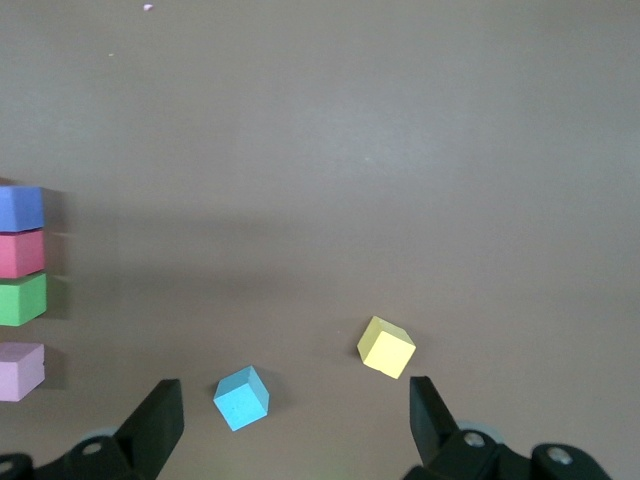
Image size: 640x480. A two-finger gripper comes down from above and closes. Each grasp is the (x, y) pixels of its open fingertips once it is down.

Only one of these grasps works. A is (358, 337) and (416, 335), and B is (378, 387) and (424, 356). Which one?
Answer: A

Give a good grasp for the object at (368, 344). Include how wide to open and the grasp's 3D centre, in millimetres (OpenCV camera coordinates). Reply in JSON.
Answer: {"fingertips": [[359, 358], [408, 329]], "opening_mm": 88, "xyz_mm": [94, 157, 593]}

